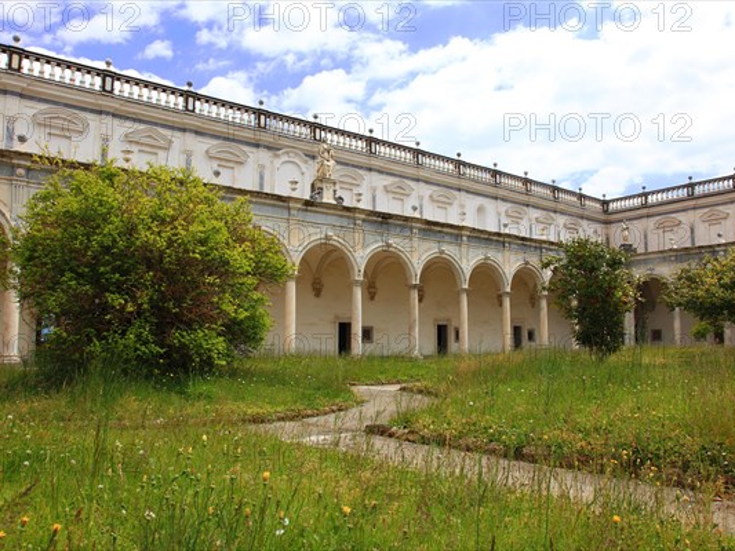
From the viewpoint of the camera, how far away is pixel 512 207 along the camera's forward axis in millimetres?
36851

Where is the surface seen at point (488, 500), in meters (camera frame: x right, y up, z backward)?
(0.83, -1.54, -4.21)

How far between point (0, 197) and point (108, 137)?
26.5ft

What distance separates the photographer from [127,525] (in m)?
3.50

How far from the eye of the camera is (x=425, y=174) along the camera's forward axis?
32.5 meters

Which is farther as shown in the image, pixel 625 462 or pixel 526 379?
pixel 526 379

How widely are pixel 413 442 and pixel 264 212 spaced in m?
14.3

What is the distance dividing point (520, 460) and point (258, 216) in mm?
15138

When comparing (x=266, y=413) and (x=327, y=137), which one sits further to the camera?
(x=327, y=137)

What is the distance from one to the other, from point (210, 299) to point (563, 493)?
840 centimetres

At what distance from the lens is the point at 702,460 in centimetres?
607

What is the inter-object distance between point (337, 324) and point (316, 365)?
12.6m

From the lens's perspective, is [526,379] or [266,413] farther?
[526,379]

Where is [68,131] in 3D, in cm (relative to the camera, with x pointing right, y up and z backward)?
(-1097, 529, -2243)

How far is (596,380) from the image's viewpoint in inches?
417

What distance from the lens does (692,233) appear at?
38.6 metres

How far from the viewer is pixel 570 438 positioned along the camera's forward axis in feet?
22.2

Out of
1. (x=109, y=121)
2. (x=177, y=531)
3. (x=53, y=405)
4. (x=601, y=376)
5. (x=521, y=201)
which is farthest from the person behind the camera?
(x=521, y=201)

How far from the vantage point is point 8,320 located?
15818mm

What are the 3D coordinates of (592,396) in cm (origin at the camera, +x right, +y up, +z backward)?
(341, -183, -934)

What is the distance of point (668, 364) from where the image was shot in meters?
12.4

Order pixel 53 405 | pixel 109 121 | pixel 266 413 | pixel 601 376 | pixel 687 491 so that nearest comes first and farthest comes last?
pixel 687 491 < pixel 53 405 < pixel 266 413 < pixel 601 376 < pixel 109 121

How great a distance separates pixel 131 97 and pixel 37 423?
66.4 feet
